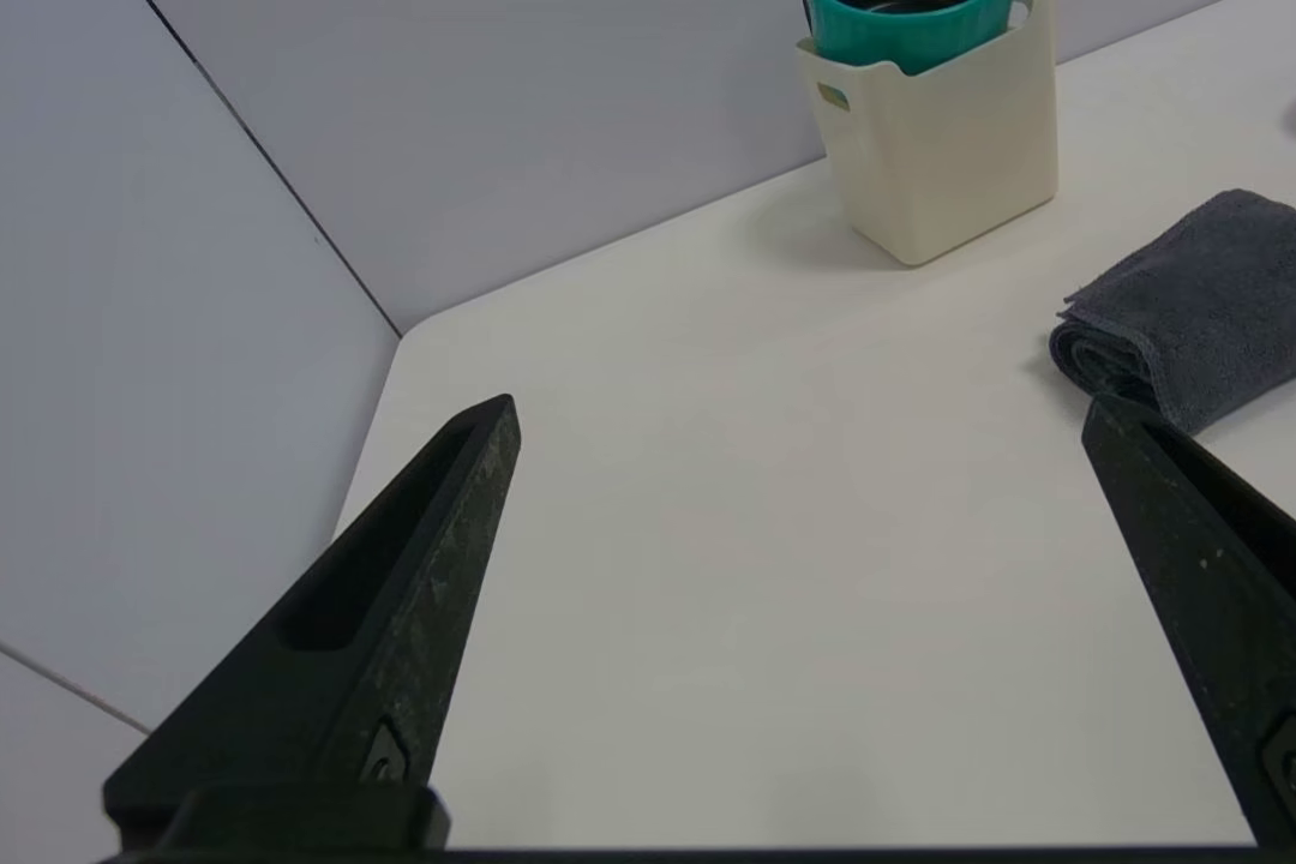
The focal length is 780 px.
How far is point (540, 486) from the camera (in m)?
0.43
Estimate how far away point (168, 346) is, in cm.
39.9
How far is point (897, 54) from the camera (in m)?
0.38
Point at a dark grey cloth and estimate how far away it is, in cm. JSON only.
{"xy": [1241, 298], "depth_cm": 29.5}
